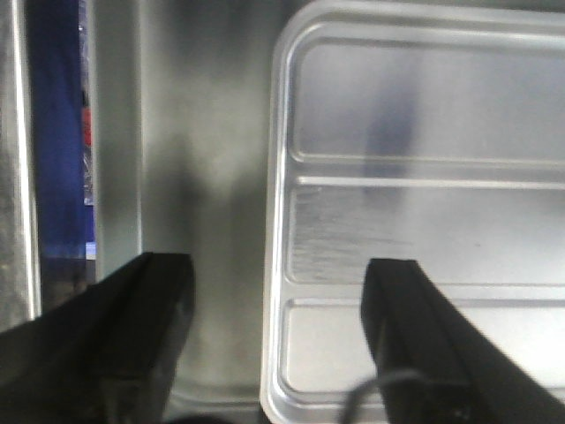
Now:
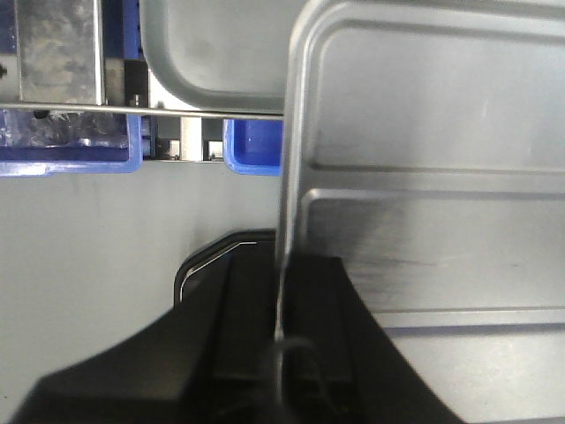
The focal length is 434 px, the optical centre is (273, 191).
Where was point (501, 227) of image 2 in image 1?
[428, 210]
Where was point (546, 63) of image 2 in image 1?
[461, 69]
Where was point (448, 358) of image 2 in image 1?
hidden
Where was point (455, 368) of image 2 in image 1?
hidden
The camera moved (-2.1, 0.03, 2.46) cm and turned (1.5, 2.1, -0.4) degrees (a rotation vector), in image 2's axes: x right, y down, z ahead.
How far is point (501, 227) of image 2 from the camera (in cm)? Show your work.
In image 1: (428, 210)
Lens distortion: small
With the camera's turn undone = (428, 210) rotated by (-1.5, -2.1, 0.4) degrees = (410, 222)
Parallax in x = 410 − 501 = -91 px
Pixels from centre = 410 − 273 = 137 px
Depth = (focal length × move right − pixels from centre × move ahead) ÷ parallax = (434 × (-2.1) − 137 × 2.46) ÷ (-91) = (-911.4 − 337.02) ÷ (-91) = -1248.42 ÷ (-91) = 13.7 cm
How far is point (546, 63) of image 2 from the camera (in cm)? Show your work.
In image 1: (461, 69)
Lens distortion: small
With the camera's turn undone = (461, 69) rotated by (-1.5, -2.1, 0.4) degrees = (442, 84)
Parallax in x = 442 − 546 = -104 px
Pixels from centre = 442 − 273 = 169 px
Depth = (focal length × move right − pixels from centre × move ahead) ÷ parallax = (434 × (-2.1) − 169 × 2.46) ÷ (-104) = (-911.4 − 415.74) ÷ (-104) = -1327.14 ÷ (-104) = 12.8 cm
